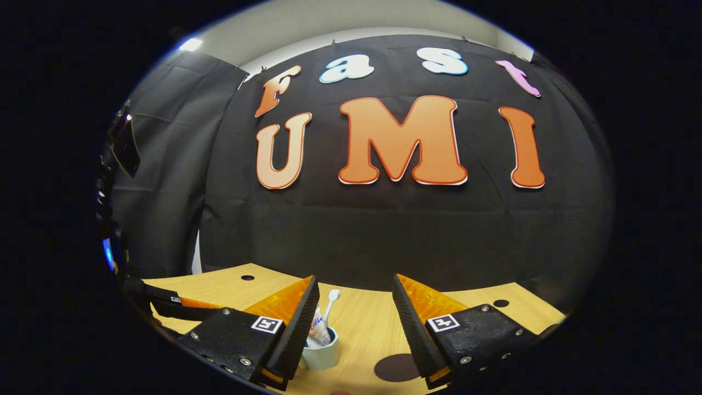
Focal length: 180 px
**Question:** I'm wondering how far point (273, 260) is from point (449, 156).
A) 112 cm
B) 73 cm
C) 173 cm
D) 47 cm
**Answer:** B)

**Question:** What's the z-distance of point (300, 248) from the camera?
A) 56 cm
B) 176 cm
C) 100 cm
D) 311 cm
**Answer:** A)

**Question:** Does point (273, 260) fall at a range of less than 100 cm from the camera?
A) No
B) Yes
**Answer:** B)

**Question:** Please determine how far apart point (445, 276) and point (300, 248) are.
A) 48 cm
B) 33 cm
C) 23 cm
D) 70 cm
**Answer:** A)

**Question:** Estimate the distance that separates point (373, 184) and point (354, 177).
A) 6 cm
B) 4 cm
**Answer:** A)

**Question:** What distance separates point (491, 171) from the camera?
A) 35 cm
B) 22 cm
**Answer:** A)

**Question:** Report the depth value at point (373, 184).
A) 86 cm
B) 160 cm
C) 47 cm
**Answer:** C)

**Question:** What's the depth of point (354, 177) in this frame?
A) 48 cm
B) 174 cm
C) 92 cm
D) 329 cm
**Answer:** A)

